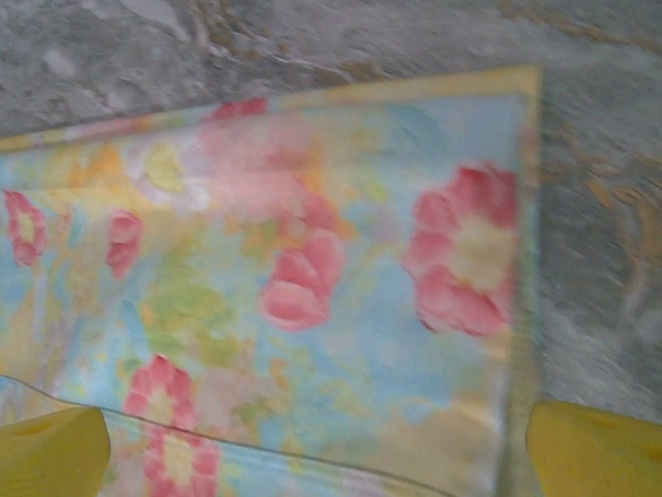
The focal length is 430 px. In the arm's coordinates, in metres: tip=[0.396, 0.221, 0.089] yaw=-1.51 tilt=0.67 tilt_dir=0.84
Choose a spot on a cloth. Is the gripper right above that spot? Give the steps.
Cloth: pixel (290, 296)
Spot straight below the gripper: (394, 373)
Error right in the image: about -0.039 m
Error up in the image: about 0.025 m
Image right, in the arm's axes = (cos(yaw), sin(yaw)) = (cos(-1.51), sin(-1.51)) = (0.061, -0.998)
Image up, in the arm's axes = (-sin(yaw), cos(yaw)) = (0.998, 0.061)
Move = error right * image right + error up * image up = -0.039 * (0.061, -0.998) + 0.025 * (0.998, 0.061) = (0.023, 0.040) m
Target = tip + move = (0.396, 0.221) + (0.023, 0.040) = (0.419, 0.261) m
Distance to move = sqrt(0.023^2 + 0.040^2) = 0.046 m
Lined up (within 0.02 m)? 0.046 >= 0.02, so no
